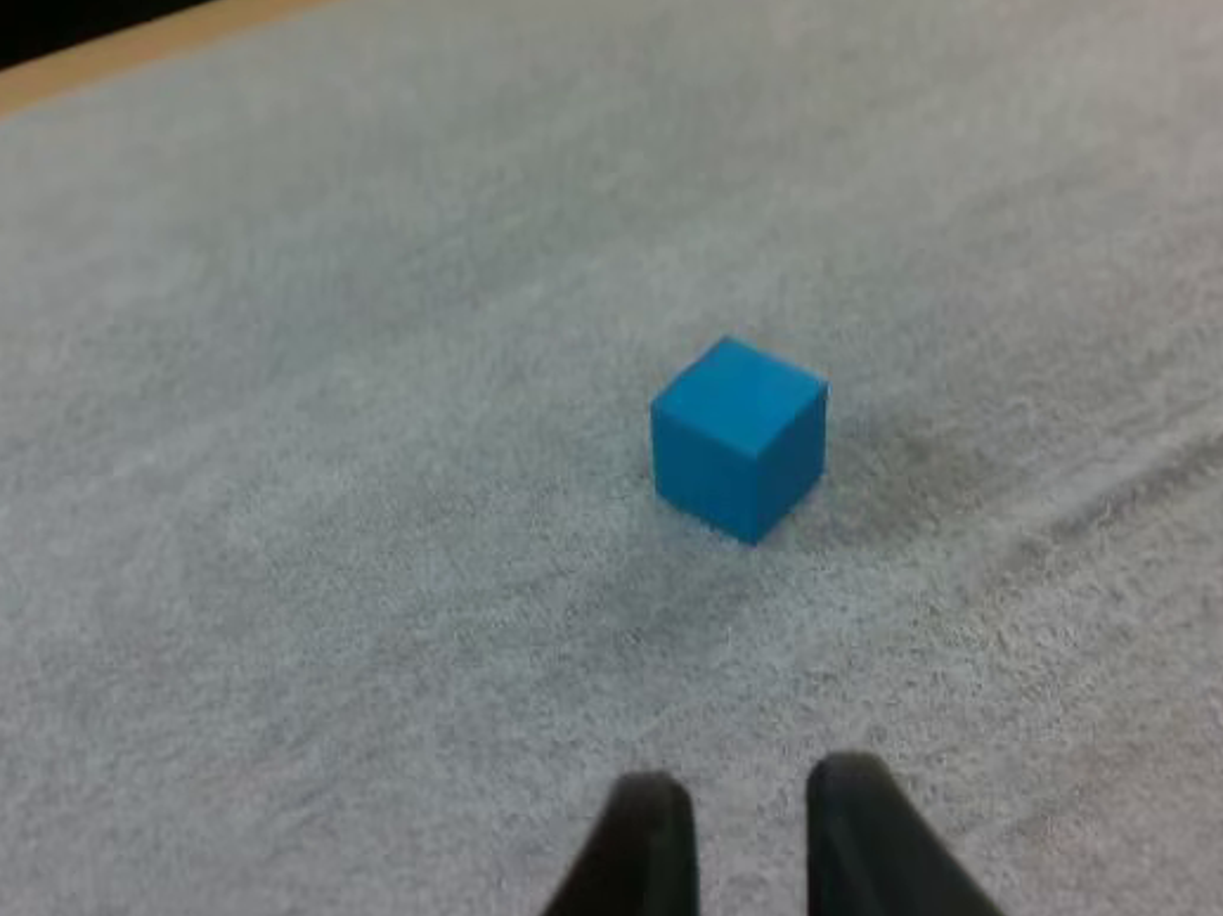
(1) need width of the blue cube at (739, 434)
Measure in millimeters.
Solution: 54 millimeters
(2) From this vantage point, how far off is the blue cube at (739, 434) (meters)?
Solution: 0.382 meters
